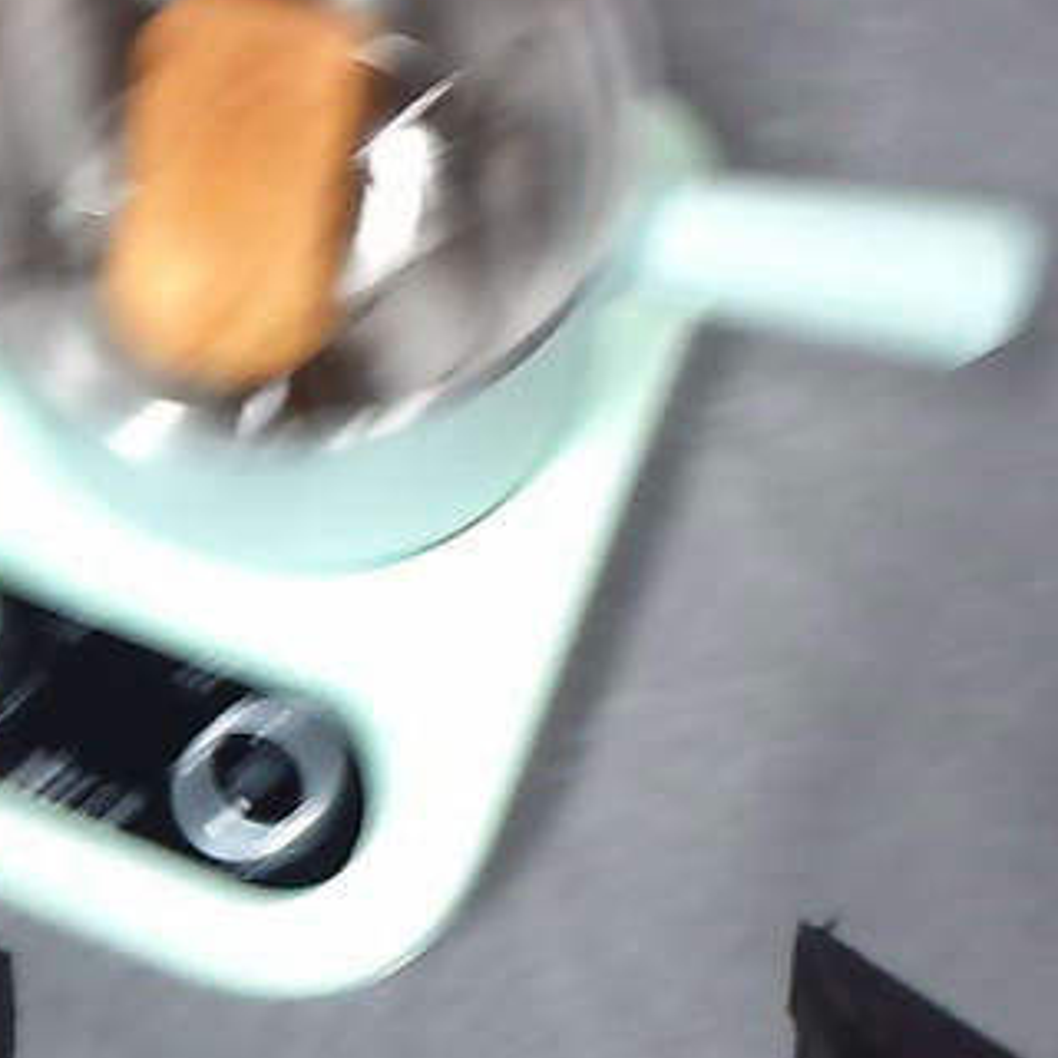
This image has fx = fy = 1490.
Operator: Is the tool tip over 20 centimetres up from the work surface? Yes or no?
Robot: yes
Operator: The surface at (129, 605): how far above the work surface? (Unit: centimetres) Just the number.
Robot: 5.4
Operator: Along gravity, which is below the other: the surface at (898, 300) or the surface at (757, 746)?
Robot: surface at (757, 746)
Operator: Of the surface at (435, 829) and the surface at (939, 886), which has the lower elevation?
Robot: surface at (939, 886)
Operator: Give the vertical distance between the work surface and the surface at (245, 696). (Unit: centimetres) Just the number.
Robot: 5.7
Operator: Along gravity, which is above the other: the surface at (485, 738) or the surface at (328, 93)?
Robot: surface at (328, 93)
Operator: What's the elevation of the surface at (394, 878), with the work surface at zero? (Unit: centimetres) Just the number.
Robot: 5.4
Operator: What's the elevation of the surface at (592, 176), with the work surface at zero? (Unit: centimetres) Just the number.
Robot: 14.5
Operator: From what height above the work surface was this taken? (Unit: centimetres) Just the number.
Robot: 39.9
